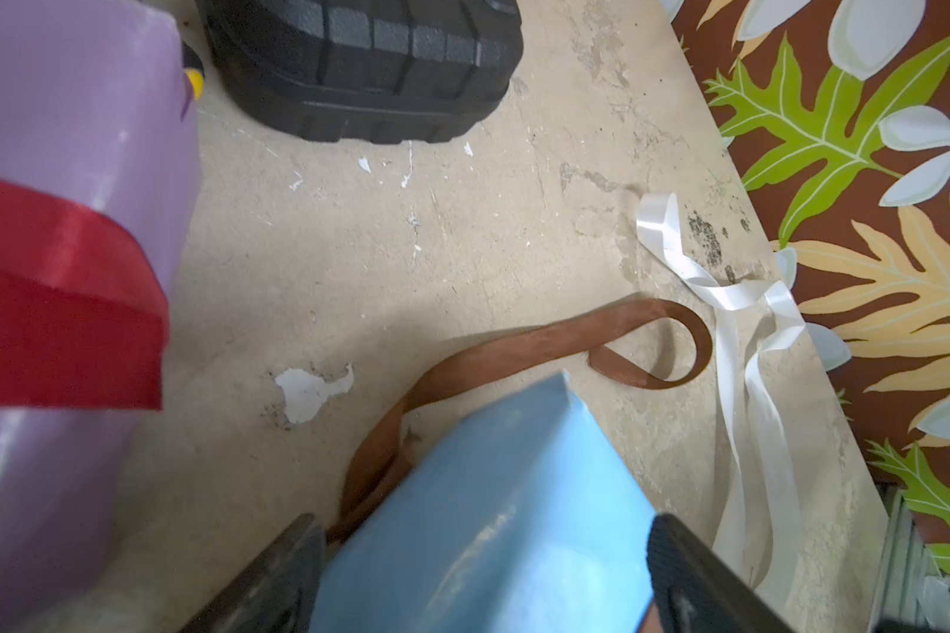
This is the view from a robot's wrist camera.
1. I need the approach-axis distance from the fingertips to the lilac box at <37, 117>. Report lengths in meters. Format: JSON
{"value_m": 0.022}
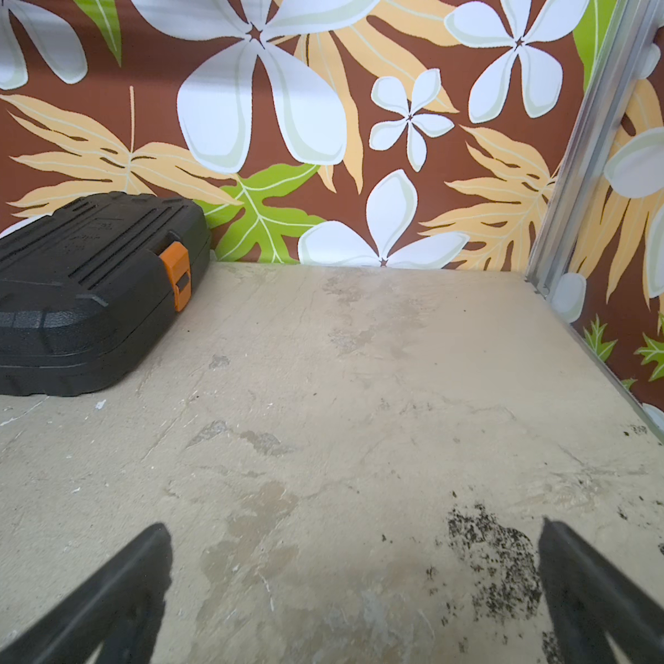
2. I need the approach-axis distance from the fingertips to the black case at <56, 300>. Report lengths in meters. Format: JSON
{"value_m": 0.165}
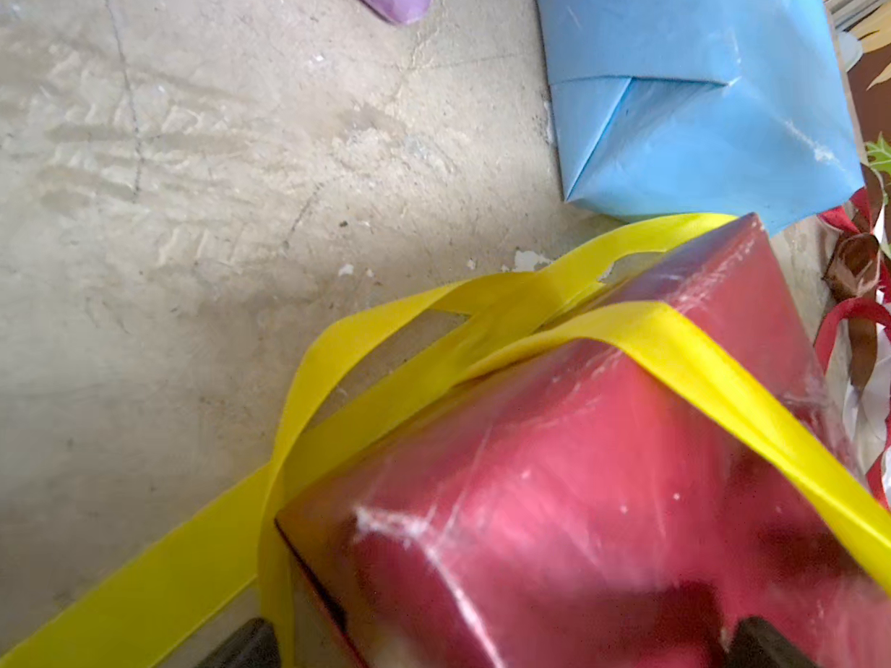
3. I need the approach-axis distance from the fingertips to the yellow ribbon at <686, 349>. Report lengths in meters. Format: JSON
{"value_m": 0.022}
